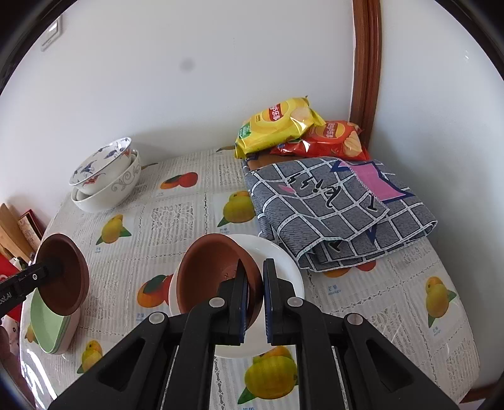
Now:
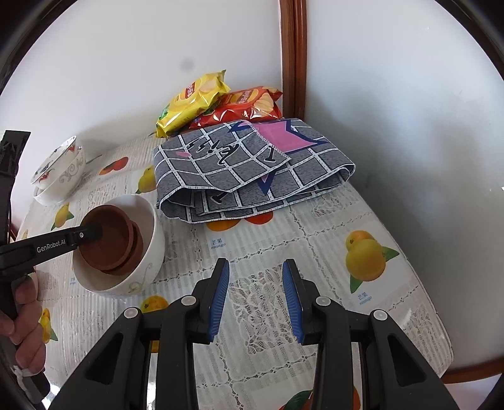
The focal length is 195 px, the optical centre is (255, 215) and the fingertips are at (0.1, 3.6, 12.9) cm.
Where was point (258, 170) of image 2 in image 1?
[365, 219]
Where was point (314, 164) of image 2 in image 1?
[408, 217]
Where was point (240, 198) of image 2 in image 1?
[353, 247]
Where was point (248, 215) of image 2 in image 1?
[359, 263]
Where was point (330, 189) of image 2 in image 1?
[416, 240]
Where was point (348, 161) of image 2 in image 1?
[433, 217]
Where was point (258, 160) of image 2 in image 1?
[362, 207]
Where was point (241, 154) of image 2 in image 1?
[344, 198]
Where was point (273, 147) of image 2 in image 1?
[373, 195]
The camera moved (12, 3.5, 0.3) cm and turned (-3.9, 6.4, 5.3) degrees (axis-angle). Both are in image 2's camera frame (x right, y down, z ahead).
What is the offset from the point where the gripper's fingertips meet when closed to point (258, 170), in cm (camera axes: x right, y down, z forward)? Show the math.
Match in image 1: (365, 219)
Lens distortion: too large to triangulate
Depth: about 24.8 cm
Right of the camera: about 0.4 cm
Down from the camera: about -5.9 cm
Offset = (right, down, depth) - fingertips = (0.4, -5.9, 24.8) - (0.1, 3.6, 12.9) = (0.3, -9.5, 11.9) cm
Is that point where the fingertips would close? no
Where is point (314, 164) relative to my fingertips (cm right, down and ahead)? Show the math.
Match in image 1: (408, 217)
Lens distortion: too large to triangulate
Depth: about 23.7 cm
Right of the camera: about 7.6 cm
Down from the camera: about -6.6 cm
Offset = (right, down, depth) - fingertips = (7.6, -6.6, 23.7) - (0.1, 3.6, 12.9) = (7.5, -10.2, 10.8) cm
Is that point where the fingertips would close? no
